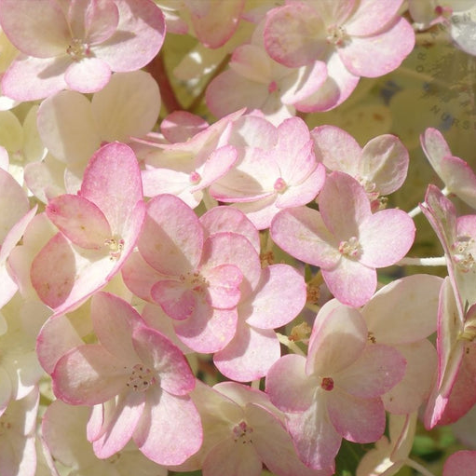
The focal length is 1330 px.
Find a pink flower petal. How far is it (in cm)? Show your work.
Location: (169, 428)
Edges: (168, 393), (169, 465)
Size in pixels = √((169 - 168)² + (465 - 393)²) = 72 px
Actual size ≈ 1.3 cm
Distance from the camera = focal length × actual size / size in pixels = 1330 × 1.3 / 72 = 24.0 cm
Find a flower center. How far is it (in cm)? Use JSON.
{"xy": [462, 253], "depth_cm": 26.1}
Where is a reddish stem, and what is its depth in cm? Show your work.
Location: (163, 83)
Edges: (154, 58), (173, 111)
Size in pixels = √((173 - 154)² + (111 - 58)²) = 56 px
Actual size ≈ 1.3 cm
Distance from the camera = focal length × actual size / size in pixels = 1330 × 1.3 / 56 = 30.9 cm
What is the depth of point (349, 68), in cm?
27.7
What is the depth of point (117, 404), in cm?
25.0
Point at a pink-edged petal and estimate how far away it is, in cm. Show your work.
Location: (115, 185)
Edges: (107, 144), (129, 251)
Size in pixels = √((129 - 107)² + (251 - 144)²) = 109 px
Actual size ≈ 2.0 cm
Distance from the camera = focal length × actual size / size in pixels = 1330 × 2.0 / 109 = 24.4 cm
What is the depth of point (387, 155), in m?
0.266
